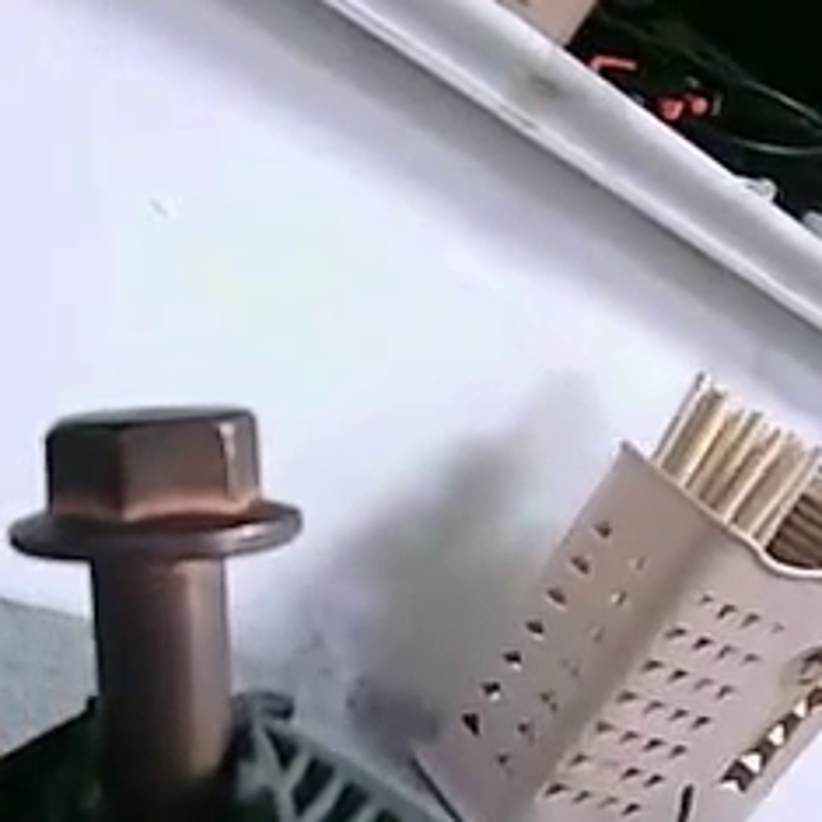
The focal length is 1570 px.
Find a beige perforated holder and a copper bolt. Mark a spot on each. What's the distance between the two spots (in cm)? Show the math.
Beige perforated holder: at (676, 659), depth ≈ 58.9 cm
Copper bolt: at (155, 491), depth ≈ 11.4 cm
Difference in the image plane ≈ 18.2 cm
Depth difference = 58.9 − 11.4 = 47.5 cm
Distance = √(difference in the image plane² + depth difference²) = √(18.2² + 47.5²) = 50.9 cm
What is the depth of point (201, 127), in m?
0.512
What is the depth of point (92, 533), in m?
0.114
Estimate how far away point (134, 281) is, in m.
0.532
